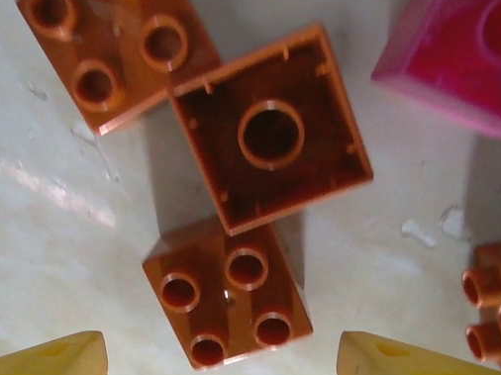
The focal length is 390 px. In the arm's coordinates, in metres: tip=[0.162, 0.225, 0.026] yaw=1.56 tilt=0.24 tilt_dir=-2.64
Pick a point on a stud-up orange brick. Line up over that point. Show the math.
Stud-up orange brick: pixel (229, 294)
Going straight down, the gripper lands at: (222, 351)
Gap right in the picture ≈ 0.002 m
Gap up in the picture ≈ 0.014 m
Picture right, in the arm's axes = (cos(yaw), sin(yaw)) = (cos(1.56), sin(1.56)) = (0.011, 1.000)
Picture up, in the arm's axes = (-sin(yaw), cos(yaw)) = (-1.000, 0.011)
Move = gap right · picture right + gap up · picture up = 0.002 · (0.011, 1.000) + 0.014 · (-1.000, 0.011) = (-0.014, 0.002) m
New position = tip + move = (0.162, 0.225) + (-0.014, 0.002) = (0.148, 0.227) m
Distance to move = √((-0.014)² + 0.002²) = 0.014 m
Already lined up (within 0.02 m)? 0.014 < 0.02, so yes
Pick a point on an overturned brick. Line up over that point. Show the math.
Overturned brick: pixel (271, 126)
Going straight down, the gripper lands at: (222, 351)
Gap right in the picture ≈ 0.010 m
Gap up in the picture ≈ 0.053 m
Picture right, in the arm's axes = (cos(yaw), sin(yaw)) = (cos(1.56), sin(1.56)) = (0.011, 1.000)
Picture up, in the arm's axes = (-sin(yaw), cos(yaw)) = (-1.000, 0.011)
Move = gap right · picture right + gap up · picture up = 0.010 · (0.011, 1.000) + 0.053 · (-1.000, 0.011) = (-0.053, 0.011) m
New position = tip + move = (0.162, 0.225) + (-0.053, 0.011) = (0.109, 0.236) m
Distance to move = √((-0.053)² + 0.011²) = 0.054 m
Already lined up (within 0.02 m)? 0.054 ≥ 0.02, so no
